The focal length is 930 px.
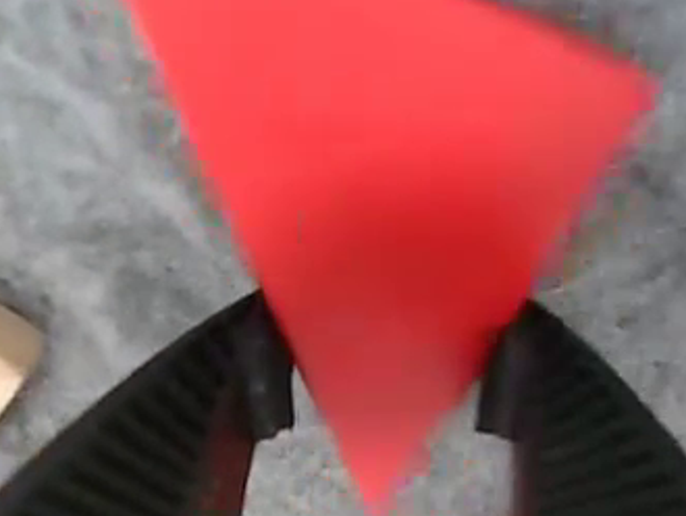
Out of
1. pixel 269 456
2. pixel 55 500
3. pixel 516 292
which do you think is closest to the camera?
pixel 55 500

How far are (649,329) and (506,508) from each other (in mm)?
34

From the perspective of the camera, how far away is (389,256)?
0.109m

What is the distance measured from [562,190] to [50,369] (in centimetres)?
7.0

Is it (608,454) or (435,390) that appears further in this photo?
(435,390)

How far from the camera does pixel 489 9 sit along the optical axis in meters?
0.096

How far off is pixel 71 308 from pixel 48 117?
0.083 feet

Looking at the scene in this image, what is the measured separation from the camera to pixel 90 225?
0.117m

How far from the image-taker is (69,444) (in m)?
0.096

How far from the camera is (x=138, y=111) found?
110mm

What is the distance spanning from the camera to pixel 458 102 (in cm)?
10.0

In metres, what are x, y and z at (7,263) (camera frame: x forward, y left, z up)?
(0.119, 0.041, 0.000)

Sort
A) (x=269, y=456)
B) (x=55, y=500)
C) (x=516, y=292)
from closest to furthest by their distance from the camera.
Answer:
1. (x=55, y=500)
2. (x=516, y=292)
3. (x=269, y=456)

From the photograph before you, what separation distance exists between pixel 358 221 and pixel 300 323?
1.5 centimetres

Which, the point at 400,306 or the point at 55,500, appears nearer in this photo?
the point at 55,500

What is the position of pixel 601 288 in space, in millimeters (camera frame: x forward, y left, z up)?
(120, -33, -4)

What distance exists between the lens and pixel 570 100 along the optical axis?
101 mm

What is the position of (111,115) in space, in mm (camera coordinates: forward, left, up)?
(111, 27, 17)

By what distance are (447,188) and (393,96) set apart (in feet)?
0.042

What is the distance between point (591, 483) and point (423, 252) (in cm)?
3.1

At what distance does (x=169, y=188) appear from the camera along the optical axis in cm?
11.5

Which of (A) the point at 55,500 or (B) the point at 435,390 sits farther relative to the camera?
(B) the point at 435,390

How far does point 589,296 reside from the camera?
121 millimetres
